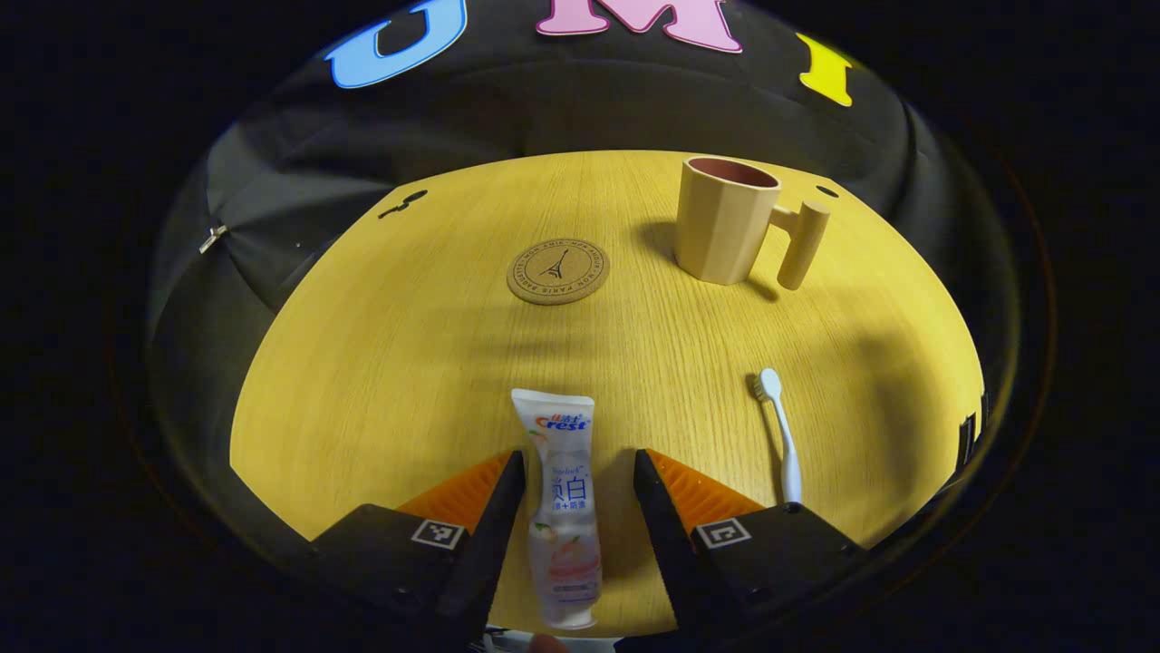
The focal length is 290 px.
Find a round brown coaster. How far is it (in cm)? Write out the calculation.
Position in the image: (557, 273)
Opposite edges: (508, 271), (607, 271)
Span in pixels = 607 − 508 = 99 px
Physical span ≈ 8.9 cm
Distance = focal length × physical span / span in pixels = 290 × 8.9 / 99 = 26.1 cm
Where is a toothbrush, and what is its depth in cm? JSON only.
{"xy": [767, 384], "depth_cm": 15.6}
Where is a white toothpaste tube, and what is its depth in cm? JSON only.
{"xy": [565, 509], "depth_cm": 11.8}
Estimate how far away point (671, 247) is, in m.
0.265
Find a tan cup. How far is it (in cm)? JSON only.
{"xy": [727, 207], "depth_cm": 15.9}
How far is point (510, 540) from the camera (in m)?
0.119
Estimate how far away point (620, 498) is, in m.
0.135
